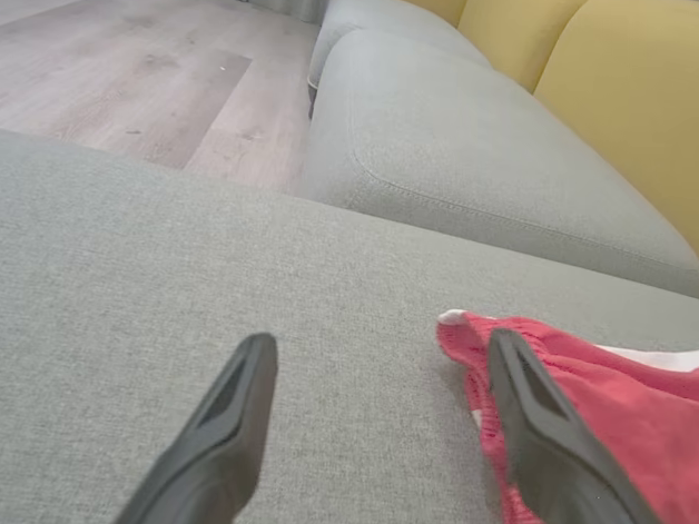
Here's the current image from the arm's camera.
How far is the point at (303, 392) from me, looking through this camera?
0.252 metres
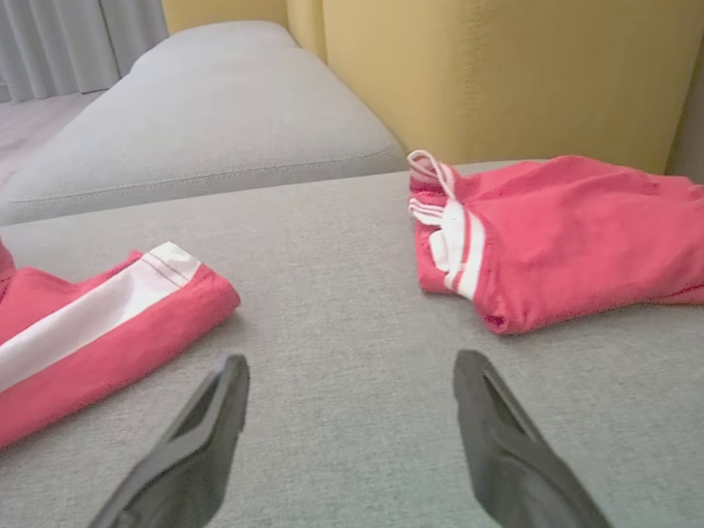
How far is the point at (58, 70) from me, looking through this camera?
3.530 metres
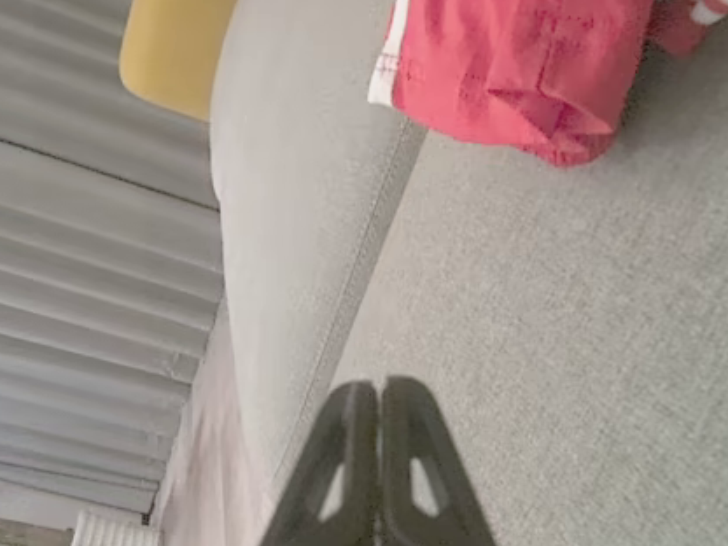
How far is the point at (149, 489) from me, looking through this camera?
4.453 metres
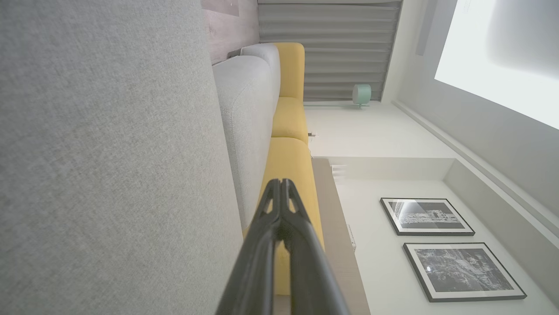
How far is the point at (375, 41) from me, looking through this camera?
3.315 metres
